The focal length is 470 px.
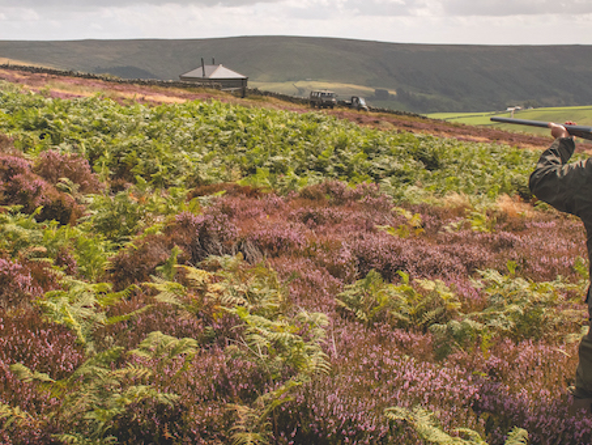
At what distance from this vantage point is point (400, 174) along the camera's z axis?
496 inches

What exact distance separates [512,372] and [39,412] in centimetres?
333

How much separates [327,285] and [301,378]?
2186 millimetres

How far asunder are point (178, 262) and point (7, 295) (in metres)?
1.90

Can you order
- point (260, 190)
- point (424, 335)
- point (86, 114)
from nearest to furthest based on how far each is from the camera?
1. point (424, 335)
2. point (260, 190)
3. point (86, 114)

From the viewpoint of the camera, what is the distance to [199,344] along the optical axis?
12.7ft

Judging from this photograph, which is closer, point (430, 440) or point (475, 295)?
point (430, 440)

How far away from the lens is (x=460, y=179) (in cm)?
1234

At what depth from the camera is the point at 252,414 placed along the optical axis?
9.23 ft

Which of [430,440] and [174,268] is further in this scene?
[174,268]

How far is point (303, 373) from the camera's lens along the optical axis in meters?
3.16

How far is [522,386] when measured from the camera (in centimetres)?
356

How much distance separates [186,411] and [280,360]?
0.69 metres

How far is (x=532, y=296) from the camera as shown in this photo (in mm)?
4709

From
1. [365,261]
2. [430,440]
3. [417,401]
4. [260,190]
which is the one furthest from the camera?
[260,190]

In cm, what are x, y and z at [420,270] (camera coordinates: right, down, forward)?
(160, 61, 603)

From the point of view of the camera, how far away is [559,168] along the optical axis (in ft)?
11.0

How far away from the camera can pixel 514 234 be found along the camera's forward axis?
777 centimetres

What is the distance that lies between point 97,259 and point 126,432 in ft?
9.32

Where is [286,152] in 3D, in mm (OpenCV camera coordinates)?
(-241, -1932, 13001)

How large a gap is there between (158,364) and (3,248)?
309 cm

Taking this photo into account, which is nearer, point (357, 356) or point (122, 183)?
point (357, 356)

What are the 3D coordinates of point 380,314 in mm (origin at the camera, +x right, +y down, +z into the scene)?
(856, 922, 4722)
